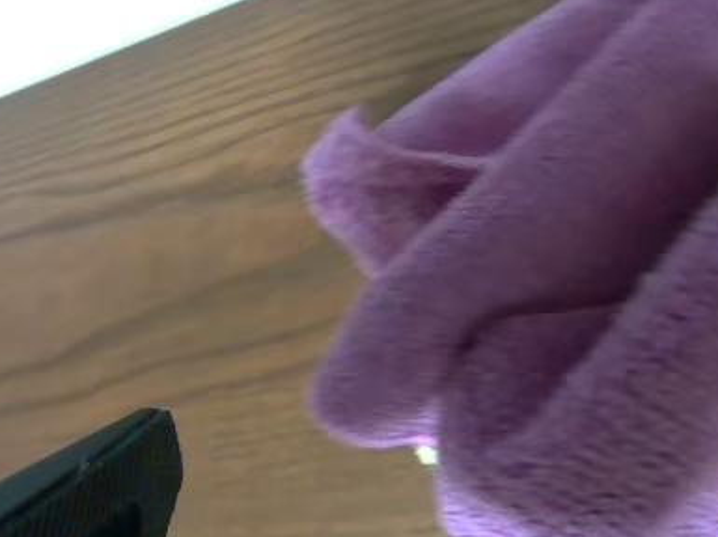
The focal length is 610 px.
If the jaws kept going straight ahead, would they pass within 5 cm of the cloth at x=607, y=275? yep
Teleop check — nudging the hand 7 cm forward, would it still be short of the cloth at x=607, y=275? nope
